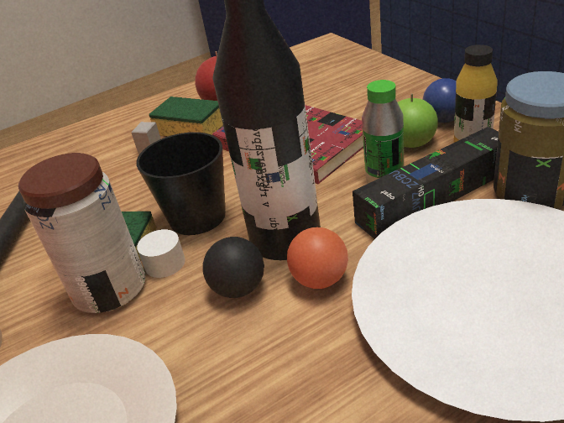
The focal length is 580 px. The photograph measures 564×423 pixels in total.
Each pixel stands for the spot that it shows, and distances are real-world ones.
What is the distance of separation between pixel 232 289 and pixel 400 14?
753mm

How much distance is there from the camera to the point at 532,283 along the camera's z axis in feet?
1.664

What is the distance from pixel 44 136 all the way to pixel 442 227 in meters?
0.611

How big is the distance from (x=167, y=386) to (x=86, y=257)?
0.137 meters

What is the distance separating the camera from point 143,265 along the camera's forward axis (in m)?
0.593

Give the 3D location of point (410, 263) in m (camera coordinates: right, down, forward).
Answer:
(0.122, 0.050, 0.544)

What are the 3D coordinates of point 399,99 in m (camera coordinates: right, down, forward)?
(0.169, -0.161, 0.828)

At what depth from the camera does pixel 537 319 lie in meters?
0.475

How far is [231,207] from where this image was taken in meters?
0.671

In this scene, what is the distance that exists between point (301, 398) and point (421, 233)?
20.9 centimetres

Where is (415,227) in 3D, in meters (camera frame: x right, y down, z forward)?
(0.133, 0.016, 0.576)

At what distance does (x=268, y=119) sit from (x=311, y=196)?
0.104m

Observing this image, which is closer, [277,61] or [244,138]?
[277,61]

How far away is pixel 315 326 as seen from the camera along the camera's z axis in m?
0.511

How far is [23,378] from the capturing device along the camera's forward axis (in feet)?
1.632

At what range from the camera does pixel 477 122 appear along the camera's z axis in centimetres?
66.5

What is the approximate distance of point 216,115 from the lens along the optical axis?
2.675 feet

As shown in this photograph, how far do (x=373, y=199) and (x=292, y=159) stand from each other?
0.102m

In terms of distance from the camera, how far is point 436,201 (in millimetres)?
608
